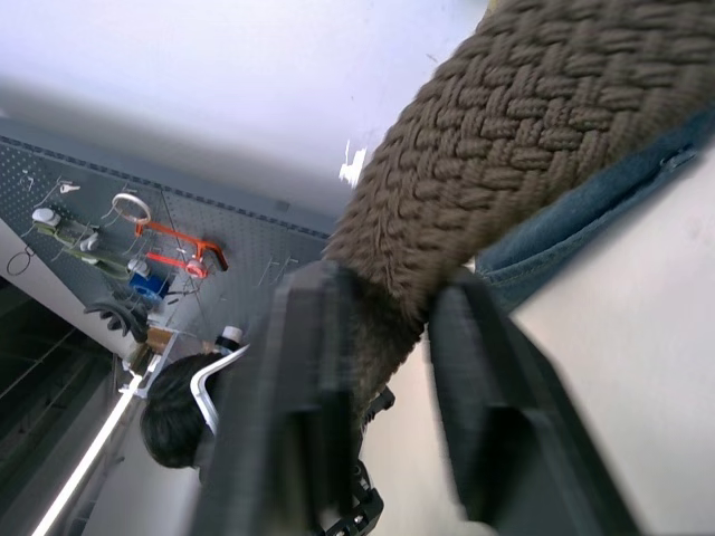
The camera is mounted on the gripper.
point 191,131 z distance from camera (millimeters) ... 923
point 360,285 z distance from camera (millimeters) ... 92
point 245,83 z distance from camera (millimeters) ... 802
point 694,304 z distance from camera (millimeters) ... 162
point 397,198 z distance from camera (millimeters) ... 85
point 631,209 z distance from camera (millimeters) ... 216
